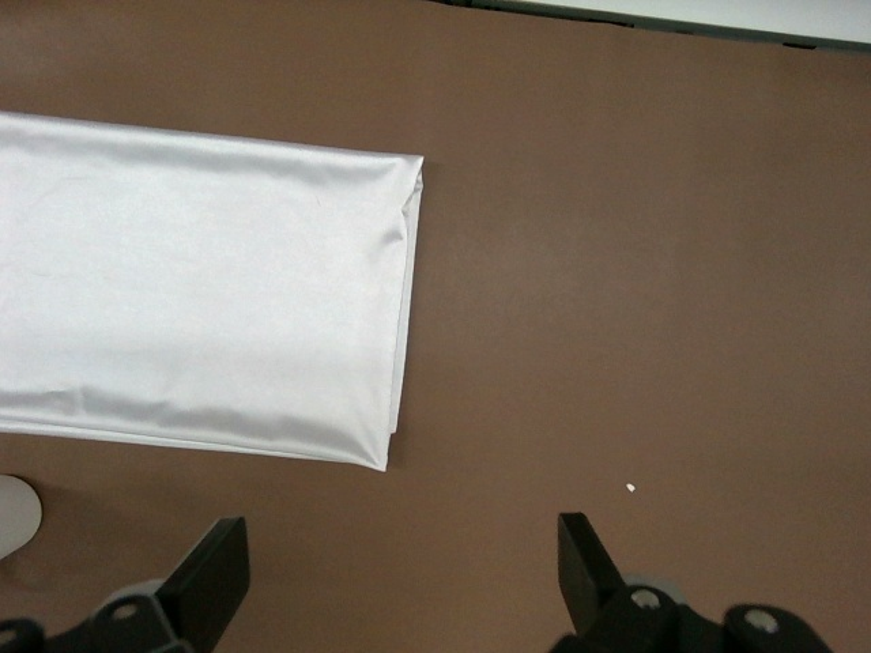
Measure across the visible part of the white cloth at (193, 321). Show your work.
Real size ≈ 34.6 cm
Opposite edges: (181, 445), (212, 136)
Size in the image = sqrt((212 - 181)^2 + (445 - 136)^2) = 311 px
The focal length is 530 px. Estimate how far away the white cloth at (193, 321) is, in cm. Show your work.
Distance from the camera = focal length * real size / size in the image = 530 * 34.6 / 311 = 59.0 cm
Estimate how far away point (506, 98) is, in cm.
58.9
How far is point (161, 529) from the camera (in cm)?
60.0
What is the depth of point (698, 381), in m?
0.605
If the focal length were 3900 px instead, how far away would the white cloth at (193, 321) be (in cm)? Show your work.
Distance from the camera = focal length * real size / size in the image = 3900 * 34.6 / 311 = 433.9 cm
